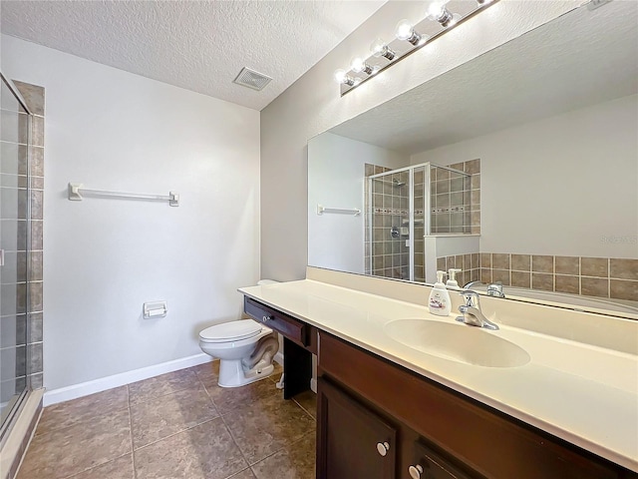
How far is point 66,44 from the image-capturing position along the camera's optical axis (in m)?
1.75

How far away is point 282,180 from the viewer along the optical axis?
2.34 m

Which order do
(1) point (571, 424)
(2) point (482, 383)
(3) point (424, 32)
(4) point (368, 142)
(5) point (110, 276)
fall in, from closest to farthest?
(1) point (571, 424) < (2) point (482, 383) < (3) point (424, 32) < (4) point (368, 142) < (5) point (110, 276)

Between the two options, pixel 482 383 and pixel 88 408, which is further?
pixel 88 408

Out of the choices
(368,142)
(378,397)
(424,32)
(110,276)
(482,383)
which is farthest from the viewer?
(110,276)

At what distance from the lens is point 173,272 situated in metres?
2.26

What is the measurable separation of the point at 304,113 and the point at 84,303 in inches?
82.8

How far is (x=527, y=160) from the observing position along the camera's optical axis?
1.03 metres

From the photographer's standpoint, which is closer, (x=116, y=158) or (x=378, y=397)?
(x=378, y=397)

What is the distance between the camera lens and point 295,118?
2.18m

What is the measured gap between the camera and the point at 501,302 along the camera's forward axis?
3.36ft

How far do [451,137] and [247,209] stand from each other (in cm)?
188

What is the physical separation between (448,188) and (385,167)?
1.35 feet

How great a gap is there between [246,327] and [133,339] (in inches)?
35.2

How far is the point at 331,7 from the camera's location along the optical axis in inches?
58.1

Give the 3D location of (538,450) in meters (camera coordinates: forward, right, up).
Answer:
(0.51, 0.41, -0.39)

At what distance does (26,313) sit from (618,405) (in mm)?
2720

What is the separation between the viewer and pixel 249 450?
142cm

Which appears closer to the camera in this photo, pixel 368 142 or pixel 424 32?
pixel 424 32

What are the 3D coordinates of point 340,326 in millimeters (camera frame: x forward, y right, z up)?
(1009, 79, -323)

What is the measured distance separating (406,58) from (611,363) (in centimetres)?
141

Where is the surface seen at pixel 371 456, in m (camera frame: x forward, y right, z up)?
(0.87, 0.17, -0.69)

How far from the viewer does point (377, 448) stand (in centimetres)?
84
